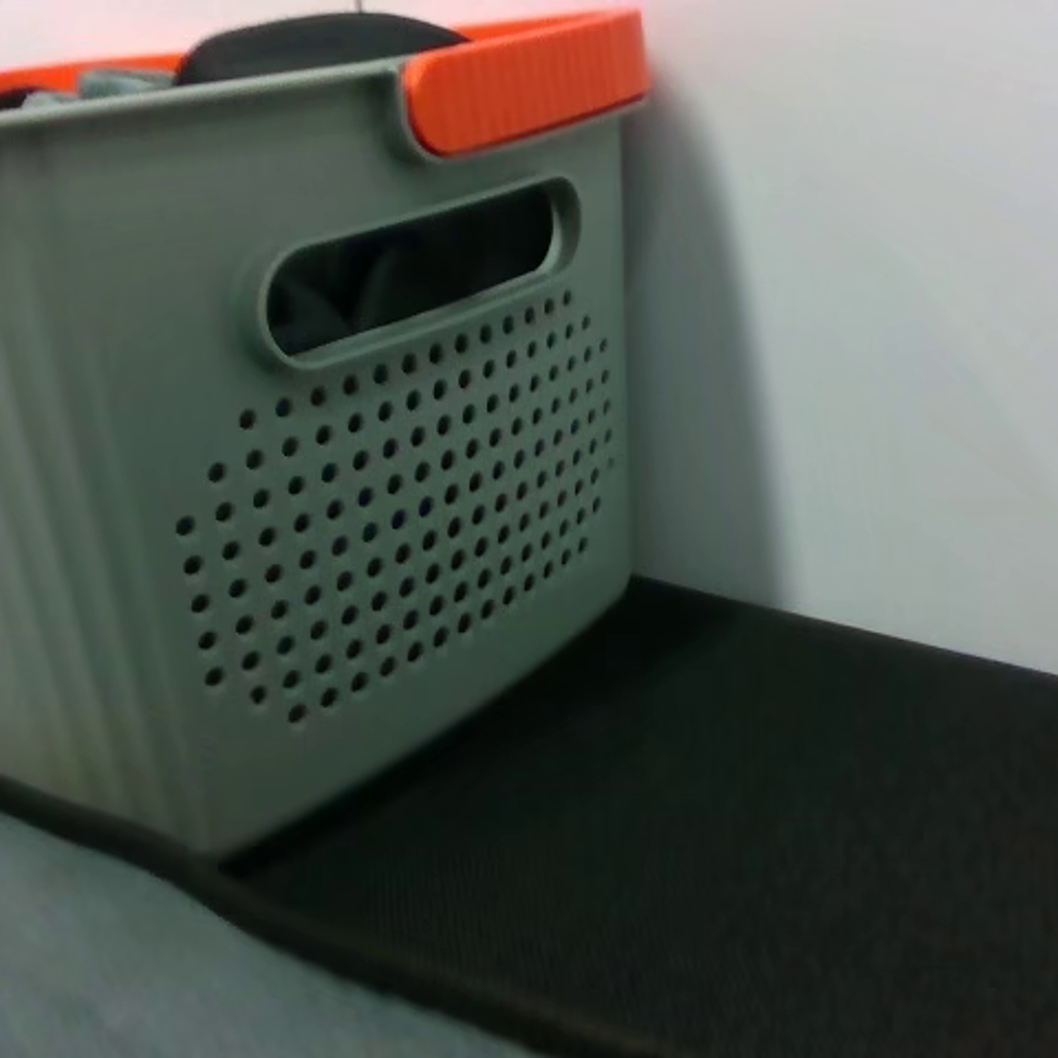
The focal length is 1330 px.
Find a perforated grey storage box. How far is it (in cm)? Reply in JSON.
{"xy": [159, 567], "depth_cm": 30.0}
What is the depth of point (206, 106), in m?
0.272
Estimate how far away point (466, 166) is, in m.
0.331
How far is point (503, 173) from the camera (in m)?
0.343
